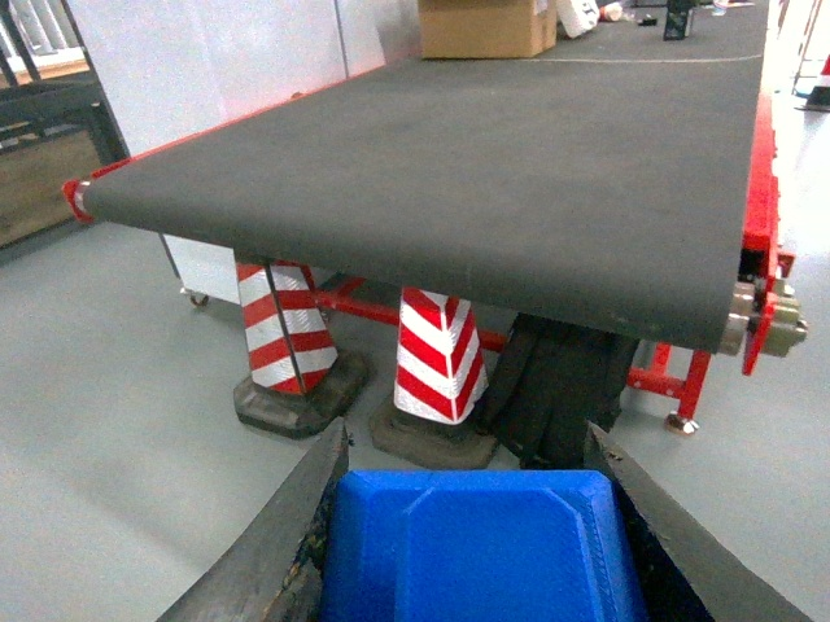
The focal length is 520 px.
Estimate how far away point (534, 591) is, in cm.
6.3
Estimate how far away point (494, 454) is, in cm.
138.8
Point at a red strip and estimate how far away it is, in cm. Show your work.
Location: (422, 391)
Edge pixels: (397, 374), (451, 411)
Size in pixels = √((451 − 397)² + (411 − 374)²) = 65 px
Real size ≈ 17.0 cm
Depth = focal length × real size ÷ size in pixels = 520 × 17.0 ÷ 65 = 136.0 cm
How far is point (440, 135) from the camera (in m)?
1.124
